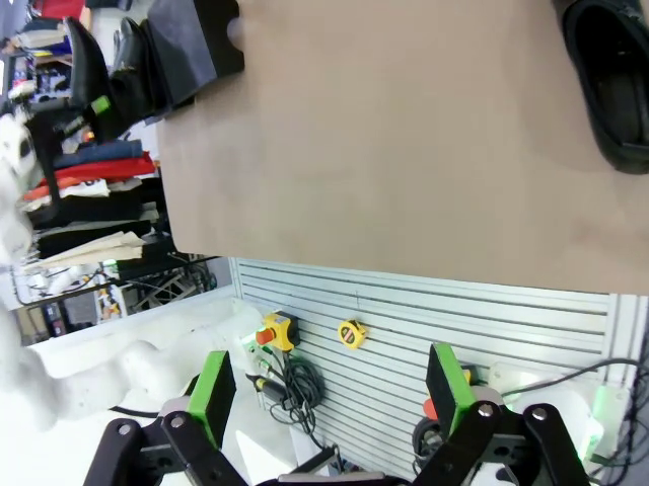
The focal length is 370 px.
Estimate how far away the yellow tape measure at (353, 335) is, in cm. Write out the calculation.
True span ≈ 6.0 cm
Edge pixels: (341, 323), (361, 343)
Span in pixels = √((361 − 341)² + (343 − 323)²) = 28 px
Distance = focal length × true span / span in pixels = 370 × 6.0 / 28 = 79.3 cm
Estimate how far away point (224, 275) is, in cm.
312.0
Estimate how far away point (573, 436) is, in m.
0.422
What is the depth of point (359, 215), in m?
0.512
